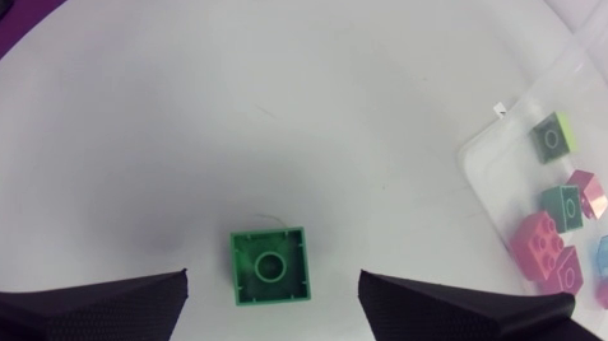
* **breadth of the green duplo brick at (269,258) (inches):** 1.2
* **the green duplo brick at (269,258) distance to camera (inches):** 4.9
